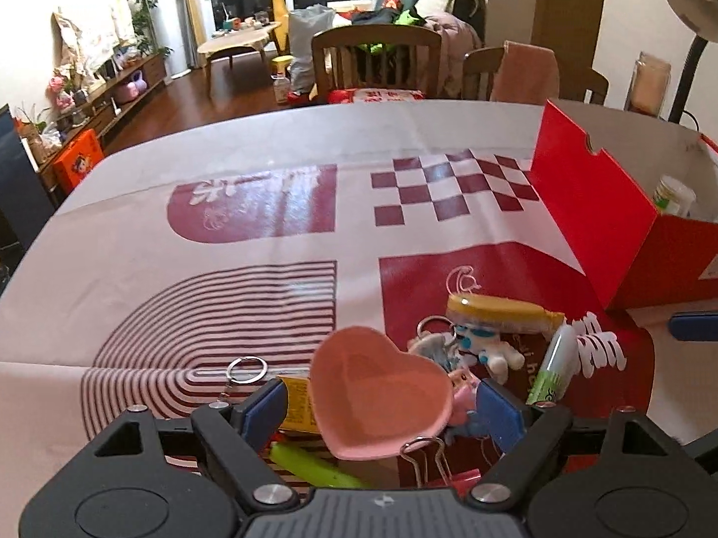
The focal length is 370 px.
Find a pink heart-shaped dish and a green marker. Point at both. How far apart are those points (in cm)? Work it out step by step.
Pink heart-shaped dish: at (377, 396), depth ≈ 18.6 cm
Green marker: at (312, 466), depth ≈ 19.6 cm
Offset across the image ≈ 6.0 cm
Depth offset = 19.6 - 18.6 = 1.0 cm
Straight-line distance = sqrt(offset across the image^2 + depth offset^2) = sqrt(6.0^2 + 1.0^2) = 6.1 cm
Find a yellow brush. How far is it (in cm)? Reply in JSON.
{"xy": [500, 312], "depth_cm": 23.2}
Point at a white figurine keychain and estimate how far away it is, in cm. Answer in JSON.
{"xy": [480, 347], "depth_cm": 23.8}
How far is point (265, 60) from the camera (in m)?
2.770
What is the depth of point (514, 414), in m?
0.104
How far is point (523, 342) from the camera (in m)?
0.251
